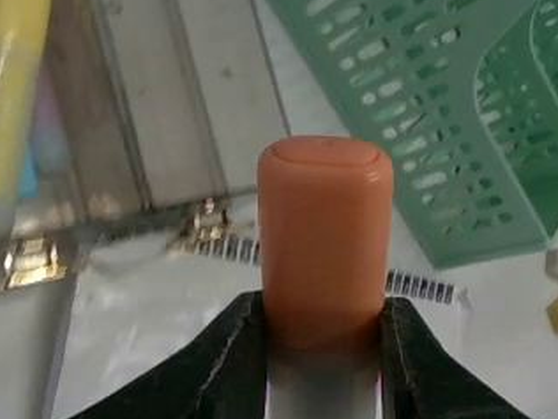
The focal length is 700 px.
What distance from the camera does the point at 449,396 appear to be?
8.7cm

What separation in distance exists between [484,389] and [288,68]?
34.3 centimetres

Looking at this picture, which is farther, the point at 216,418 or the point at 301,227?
the point at 301,227

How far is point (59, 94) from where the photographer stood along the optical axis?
306 mm

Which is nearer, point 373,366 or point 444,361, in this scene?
point 444,361

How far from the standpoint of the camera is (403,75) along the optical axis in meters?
0.384

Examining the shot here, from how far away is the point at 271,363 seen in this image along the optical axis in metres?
0.142

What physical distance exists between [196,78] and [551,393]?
0.347 meters

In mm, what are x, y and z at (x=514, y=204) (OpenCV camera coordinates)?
(134, -3, 384)

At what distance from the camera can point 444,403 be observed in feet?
0.277

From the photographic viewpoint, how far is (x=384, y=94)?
1.354 ft

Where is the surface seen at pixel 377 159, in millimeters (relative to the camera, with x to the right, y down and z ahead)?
(17, -9, 121)

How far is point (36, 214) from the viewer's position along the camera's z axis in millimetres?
298

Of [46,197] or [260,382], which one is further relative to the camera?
[46,197]

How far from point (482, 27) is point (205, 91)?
0.484 feet

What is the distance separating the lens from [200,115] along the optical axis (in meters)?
0.372

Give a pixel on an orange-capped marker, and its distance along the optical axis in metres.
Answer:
(325,227), 0.123 metres

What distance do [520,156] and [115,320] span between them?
0.291 metres
